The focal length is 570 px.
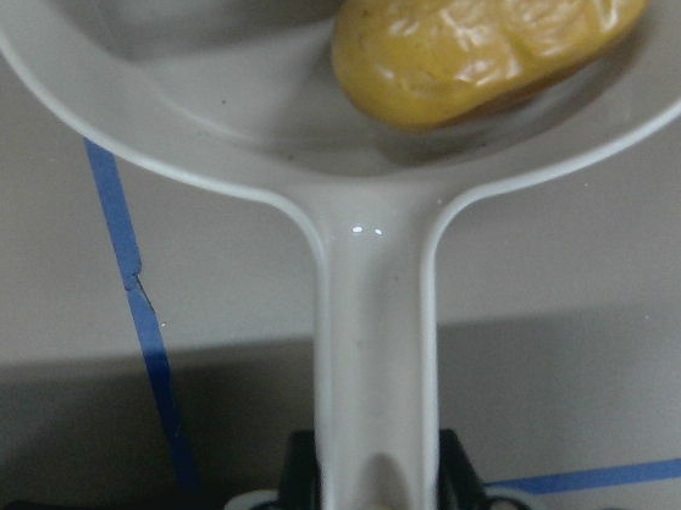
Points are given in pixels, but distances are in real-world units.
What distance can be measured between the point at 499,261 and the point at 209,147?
4.76 inches

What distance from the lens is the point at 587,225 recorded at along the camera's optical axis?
222mm

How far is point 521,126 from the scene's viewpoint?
0.592 ft

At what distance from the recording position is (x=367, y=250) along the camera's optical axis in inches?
5.42

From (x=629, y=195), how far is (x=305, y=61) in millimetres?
133

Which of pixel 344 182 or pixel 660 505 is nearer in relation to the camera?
pixel 344 182

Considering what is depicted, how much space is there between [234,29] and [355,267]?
0.330 ft

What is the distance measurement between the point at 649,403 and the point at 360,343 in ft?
0.570

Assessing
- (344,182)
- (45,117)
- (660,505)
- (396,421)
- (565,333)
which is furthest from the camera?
(660,505)

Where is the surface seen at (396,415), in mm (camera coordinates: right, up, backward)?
(13, -37, -131)

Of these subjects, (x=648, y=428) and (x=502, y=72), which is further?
(x=648, y=428)

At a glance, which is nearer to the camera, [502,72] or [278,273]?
[502,72]

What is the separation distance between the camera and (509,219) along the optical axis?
22.2 cm

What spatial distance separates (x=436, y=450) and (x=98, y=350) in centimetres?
16.6

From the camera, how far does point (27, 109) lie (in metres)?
0.211

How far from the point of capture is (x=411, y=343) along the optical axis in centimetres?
13.3

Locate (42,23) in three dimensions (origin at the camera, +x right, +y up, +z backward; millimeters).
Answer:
(-81, 63, -152)

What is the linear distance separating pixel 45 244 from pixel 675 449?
0.281 m

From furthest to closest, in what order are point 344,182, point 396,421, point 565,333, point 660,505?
1. point 660,505
2. point 565,333
3. point 344,182
4. point 396,421

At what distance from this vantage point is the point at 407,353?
5.22 inches

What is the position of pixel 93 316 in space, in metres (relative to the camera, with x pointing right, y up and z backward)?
(-0.103, -0.026, -0.234)

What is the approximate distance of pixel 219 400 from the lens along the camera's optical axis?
0.800 ft

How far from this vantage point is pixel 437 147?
18.3cm
